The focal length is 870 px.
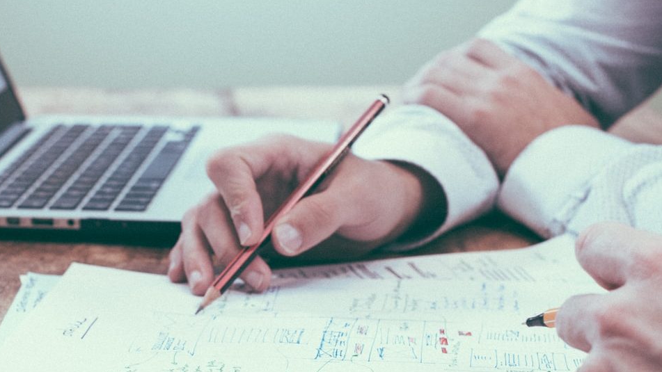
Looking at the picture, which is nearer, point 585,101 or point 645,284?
point 645,284

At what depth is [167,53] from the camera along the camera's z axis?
2.08 metres

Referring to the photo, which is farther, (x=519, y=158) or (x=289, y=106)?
(x=289, y=106)

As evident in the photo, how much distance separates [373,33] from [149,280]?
1552 millimetres

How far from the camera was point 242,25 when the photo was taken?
2.08 metres

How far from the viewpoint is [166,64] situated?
2094mm

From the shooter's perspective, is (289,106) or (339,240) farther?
(289,106)

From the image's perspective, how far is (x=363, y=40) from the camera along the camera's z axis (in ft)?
6.94

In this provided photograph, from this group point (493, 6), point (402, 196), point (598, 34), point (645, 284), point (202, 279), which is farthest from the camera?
point (493, 6)

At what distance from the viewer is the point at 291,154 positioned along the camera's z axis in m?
0.72

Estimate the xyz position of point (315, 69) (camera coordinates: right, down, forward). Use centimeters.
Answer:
(-4, -28, 213)

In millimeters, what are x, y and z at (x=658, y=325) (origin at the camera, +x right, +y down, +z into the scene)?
(160, 69, 453)

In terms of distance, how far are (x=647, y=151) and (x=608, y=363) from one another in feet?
1.20

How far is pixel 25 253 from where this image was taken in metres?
0.70

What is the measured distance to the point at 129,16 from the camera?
6.70ft

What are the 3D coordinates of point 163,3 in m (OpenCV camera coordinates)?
(-0.39, -0.43, 2.04)

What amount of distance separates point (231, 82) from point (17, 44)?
52 cm

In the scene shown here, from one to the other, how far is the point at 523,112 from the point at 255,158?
0.34 m

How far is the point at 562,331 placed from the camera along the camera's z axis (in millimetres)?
499

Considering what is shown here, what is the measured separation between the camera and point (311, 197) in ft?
2.14

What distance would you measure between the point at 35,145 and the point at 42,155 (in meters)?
0.04

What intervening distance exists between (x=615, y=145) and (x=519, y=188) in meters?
0.09

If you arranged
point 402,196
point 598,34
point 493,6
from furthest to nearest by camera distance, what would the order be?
point 493,6 → point 598,34 → point 402,196
